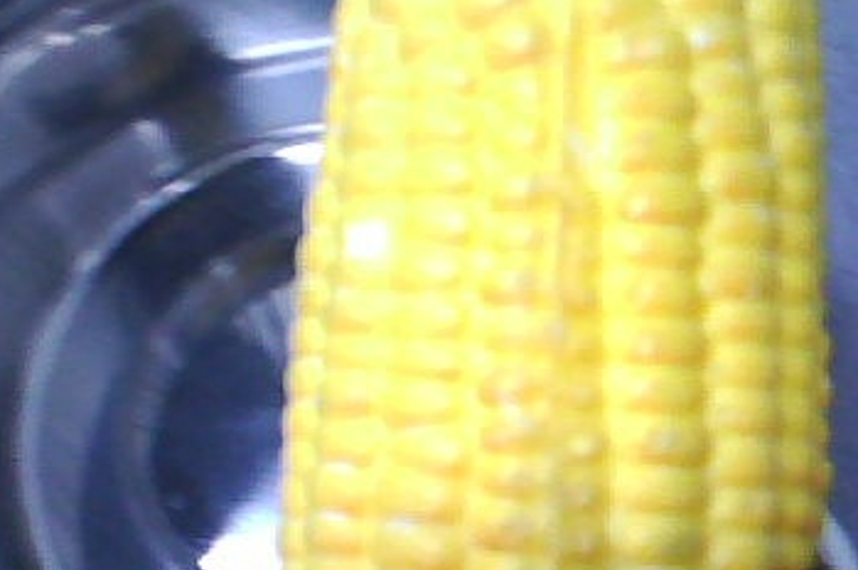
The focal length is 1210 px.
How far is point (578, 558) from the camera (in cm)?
8.5
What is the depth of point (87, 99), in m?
0.343
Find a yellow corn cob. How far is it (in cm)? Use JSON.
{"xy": [559, 472], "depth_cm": 8.5}
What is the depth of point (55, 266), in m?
0.362
